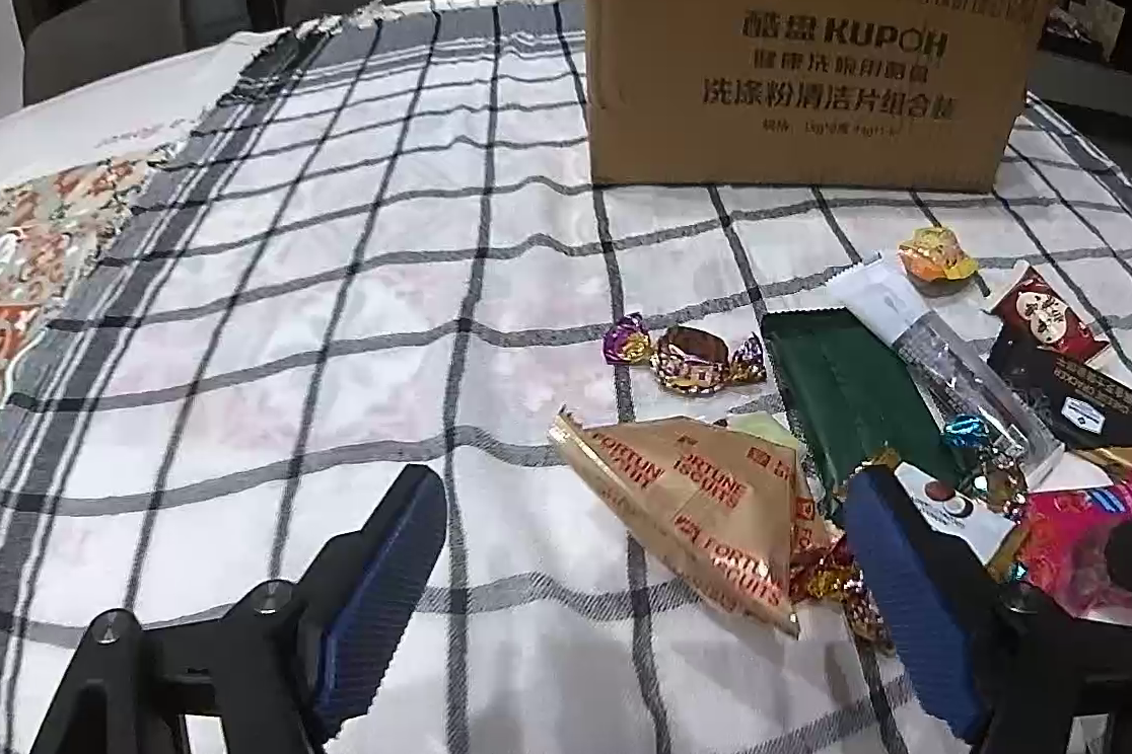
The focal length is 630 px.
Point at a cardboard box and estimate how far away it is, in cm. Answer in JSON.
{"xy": [773, 27], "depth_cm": 25.2}
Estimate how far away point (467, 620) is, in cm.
15.1
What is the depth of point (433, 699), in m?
0.132
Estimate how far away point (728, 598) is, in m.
0.123
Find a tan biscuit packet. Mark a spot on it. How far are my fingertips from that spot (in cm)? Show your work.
Where the fingertips would meet: at (643, 470), depth ≈ 13.1 cm
Tan biscuit packet: at (705, 495), depth ≈ 13.1 cm
Ahead = object depth - fingertip depth = 13.1 - 13.1 = 0.0 cm
Right of the fingertips ≈ 1.3 cm
Down from the fingertips ≈ 0.6 cm
Straight-line distance = sqrt(ahead^2 + right^2 + down^2) = sqrt(0.0^2 + 1.3^2 + 0.6^2) = 1.4 cm
